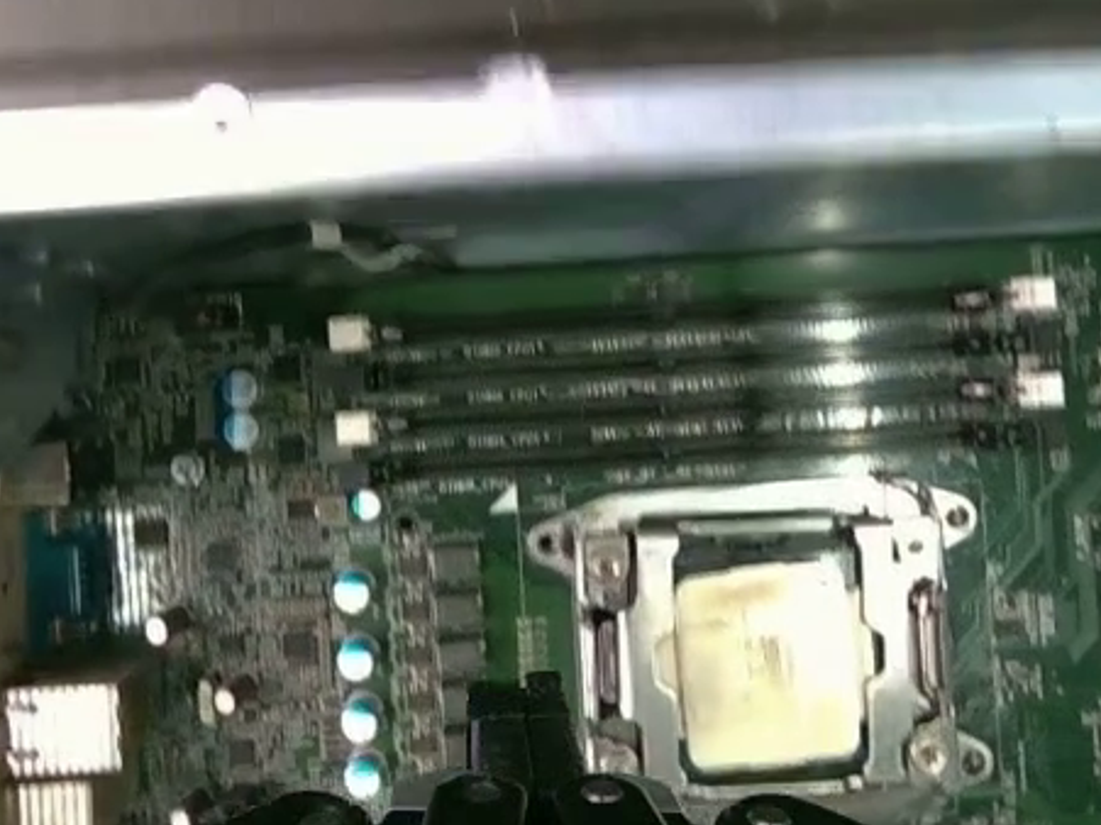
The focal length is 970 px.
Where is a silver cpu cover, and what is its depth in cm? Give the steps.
Position in the image: (762, 618)
Edges: (580, 649), (946, 630)
Span in pixels = sqrt((946 - 580)^2 + (649 - 630)^2) = 366 px
Physical span ≈ 8.2 cm
Depth = focal length * physical span / span in pixels = 970 * 8.2 / 366 = 21.7 cm
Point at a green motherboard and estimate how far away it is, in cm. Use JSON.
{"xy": [323, 472], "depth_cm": 22.2}
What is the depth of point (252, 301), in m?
0.223
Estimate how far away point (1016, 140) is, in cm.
7.4
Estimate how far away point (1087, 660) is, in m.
0.220
